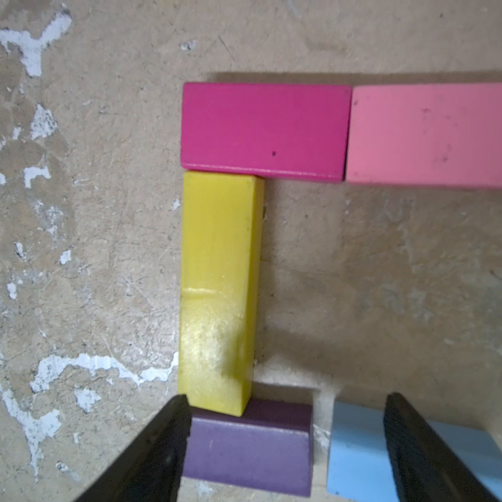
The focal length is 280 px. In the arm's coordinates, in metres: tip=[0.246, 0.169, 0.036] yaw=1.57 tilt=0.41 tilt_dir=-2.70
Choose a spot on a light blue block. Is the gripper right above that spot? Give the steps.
Light blue block: at (355, 447)
Spot straight below the gripper: (297, 369)
Error right in the image ≈ 0.025 m
Error up in the image ≈ -0.021 m
Image right, in the arm's axes = (cos(yaw), sin(yaw)) = (cos(1.57), sin(1.57)) = (0.001, 1.000)
Image up, in the arm's axes = (-sin(yaw), cos(yaw)) = (-1.000, 0.001)
Move = error right × image right + error up × image up = 0.025 × (0.001, 1.000) + (-0.021) × (-1.000, 0.001) = (0.021, 0.025) m
Target = tip + move = (0.246, 0.169) + (0.021, 0.025) = (0.267, 0.194) m
Length of the move = √(0.021² + 0.025²) = 0.033 m
Lined up (within 0.02 m)? 0.033 ≥ 0.02, so no
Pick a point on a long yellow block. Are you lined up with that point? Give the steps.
Long yellow block: at (219, 286)
Spot straight below the gripper: (297, 369)
Error right in the image ≈ -0.028 m
Error up in the image ≈ 0.036 m
Image right, in the arm's axes = (cos(yaw), sin(yaw)) = (cos(1.57), sin(1.57)) = (0.001, 1.000)
Image up, in the arm's axes = (-sin(yaw), cos(yaw)) = (-1.000, 0.001)
Move = error right × image right + error up × image up = -0.028 × (0.001, 1.000) + 0.036 × (-1.000, 0.001) = (-0.036, -0.028) m
Target = tip + move = (0.246, 0.169) + (-0.036, -0.028) = (0.210, 0.141) m
Length of the move = √((-0.036)² + (-0.028)²) = 0.046 m
Lined up (within 0.02 m)? 0.046 ≥ 0.02, so no
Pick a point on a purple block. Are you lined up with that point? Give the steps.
Purple block: at (249, 447)
Spot straight below the gripper: (297, 369)
Error right in the image ≈ -0.017 m
Error up in the image ≈ -0.026 m
Image right, in the arm's axes = (cos(yaw), sin(yaw)) = (cos(1.57), sin(1.57)) = (0.001, 1.000)
Image up, in the arm's axes = (-sin(yaw), cos(yaw)) = (-1.000, 0.001)
Move = error right × image right + error up × image up = -0.017 × (0.001, 1.000) + (-0.026) × (-1.000, 0.001) = (0.026, -0.017) m
Target = tip + move = (0.246, 0.169) + (0.026, -0.017) = (0.272, 0.152) m
Length of the move = √(0.026² + (-0.017)²) = 0.031 m
Lined up (within 0.02 m)? 0.031 ≥ 0.02, so no
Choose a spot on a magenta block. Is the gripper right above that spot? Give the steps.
Magenta block: at (262, 131)
Spot straight below the gripper: (297, 369)
Error right in the image ≈ -0.010 m
Error up in the image ≈ 0.088 m
Image right, in the arm's axes = (cos(yaw), sin(yaw)) = (cos(1.57), sin(1.57)) = (0.001, 1.000)
Image up, in the arm's axes = (-sin(yaw), cos(yaw)) = (-1.000, 0.001)
Move = error right × image right + error up × image up = -0.010 × (0.001, 1.000) + 0.088 × (-1.000, 0.001) = (-0.088, -0.010) m
Target = tip + move = (0.246, 0.169) + (-0.088, -0.010) = (0.158, 0.159) m
Length of the move = √((-0.088)² + (-0.010)²) = 0.089 m
Lined up (within 0.02 m)? 0.089 ≥ 0.02, so no
